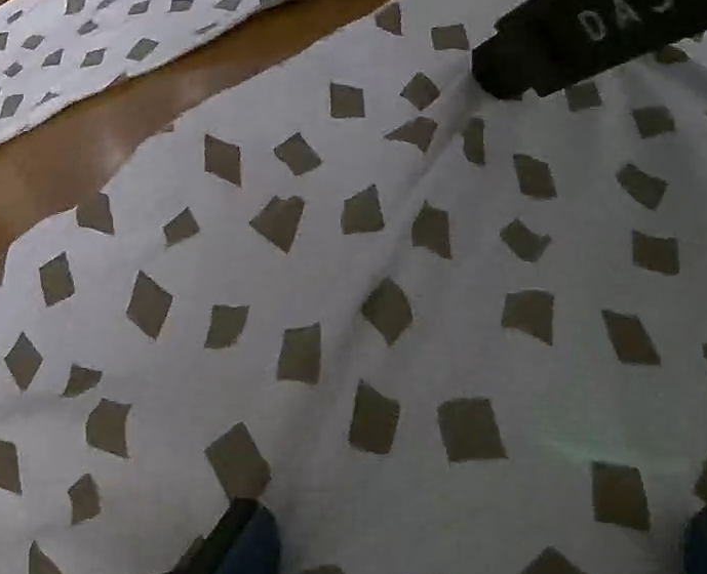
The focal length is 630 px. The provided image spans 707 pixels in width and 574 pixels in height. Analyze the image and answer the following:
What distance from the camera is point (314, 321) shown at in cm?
14.5

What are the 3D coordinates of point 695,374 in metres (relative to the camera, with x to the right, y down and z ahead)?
(0.073, 0.019, 0.120)

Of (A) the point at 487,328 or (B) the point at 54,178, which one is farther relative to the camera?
(B) the point at 54,178

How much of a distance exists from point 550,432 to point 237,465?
6.6 centimetres

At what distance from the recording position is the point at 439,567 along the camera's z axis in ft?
0.361

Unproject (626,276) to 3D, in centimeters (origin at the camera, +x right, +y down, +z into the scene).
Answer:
(6.3, -0.3, 13.7)

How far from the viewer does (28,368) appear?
0.507ft

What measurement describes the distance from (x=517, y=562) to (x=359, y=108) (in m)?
0.128

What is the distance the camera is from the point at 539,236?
0.482 feet

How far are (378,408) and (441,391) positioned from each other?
14mm

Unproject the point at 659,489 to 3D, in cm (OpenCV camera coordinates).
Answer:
(5.9, 4.0, 11.0)

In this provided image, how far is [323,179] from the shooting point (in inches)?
6.55

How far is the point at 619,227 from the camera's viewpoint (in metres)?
0.145

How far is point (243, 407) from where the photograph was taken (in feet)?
0.451

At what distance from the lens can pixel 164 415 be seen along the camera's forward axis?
14.0 centimetres

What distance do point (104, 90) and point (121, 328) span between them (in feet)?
0.385

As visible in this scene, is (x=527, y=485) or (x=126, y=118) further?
(x=126, y=118)

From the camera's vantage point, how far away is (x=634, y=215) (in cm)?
14.6
